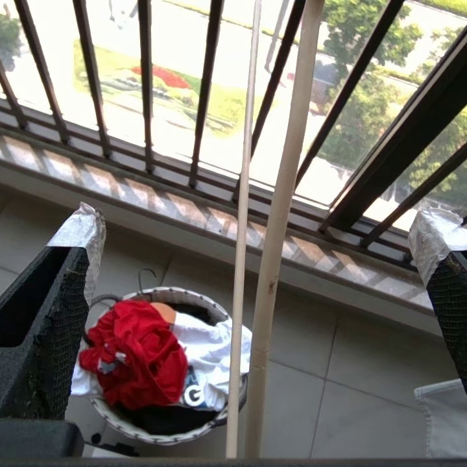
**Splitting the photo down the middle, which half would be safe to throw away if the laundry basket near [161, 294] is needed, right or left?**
right

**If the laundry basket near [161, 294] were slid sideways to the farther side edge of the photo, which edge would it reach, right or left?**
right

